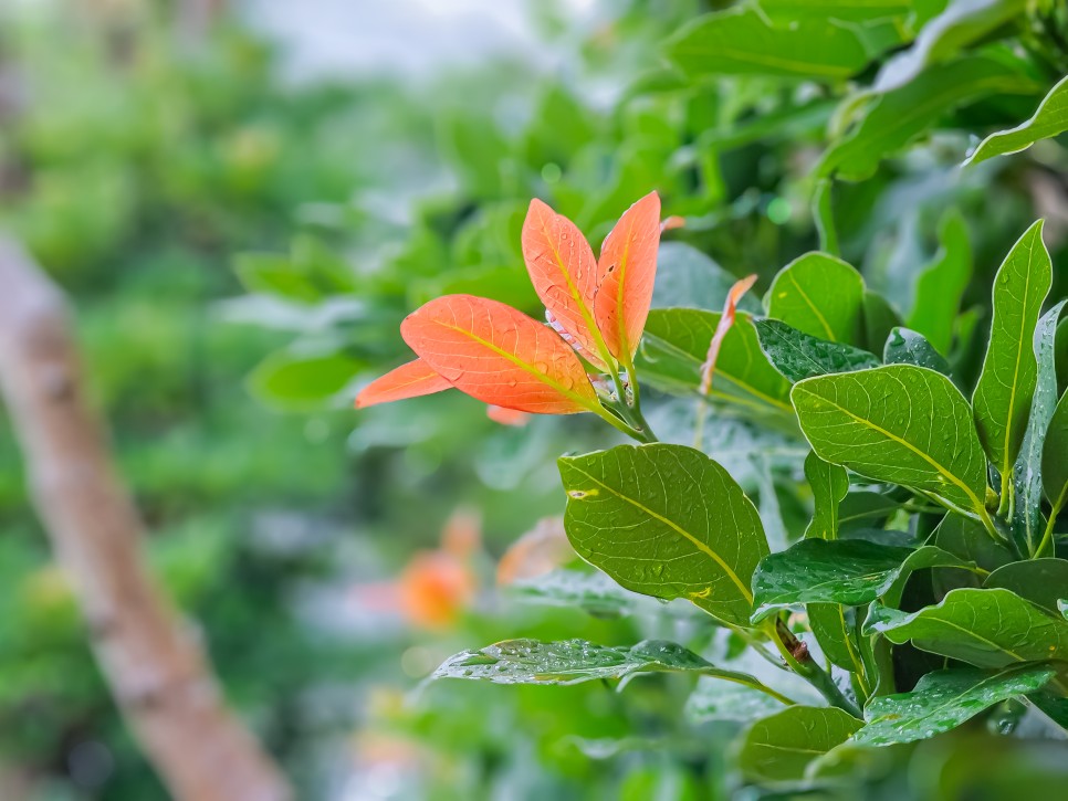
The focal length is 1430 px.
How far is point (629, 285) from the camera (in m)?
0.438
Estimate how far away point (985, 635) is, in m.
0.413
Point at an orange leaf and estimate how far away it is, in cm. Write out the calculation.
Position in the image: (498, 355)
Edge pixels: (409, 315), (595, 399)
Size in pixels = sqrt((595 - 409)^2 + (399 - 315)^2) = 204 px
Actual size: about 6.2 cm
Distance from the camera = focal length * actual size / size in pixels = 1430 * 6.2 / 204 = 43.5 cm
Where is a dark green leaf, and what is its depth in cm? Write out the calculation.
Position in the image: (1012, 350)
Edge pixels: (1003, 481), (1036, 222)
Size in pixels = sqrt((1036 - 1003)^2 + (481 - 222)^2) = 261 px
Actual size: about 7.9 cm
Distance from the camera = focal length * actual size / size in pixels = 1430 * 7.9 / 261 = 43.3 cm
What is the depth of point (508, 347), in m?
0.436
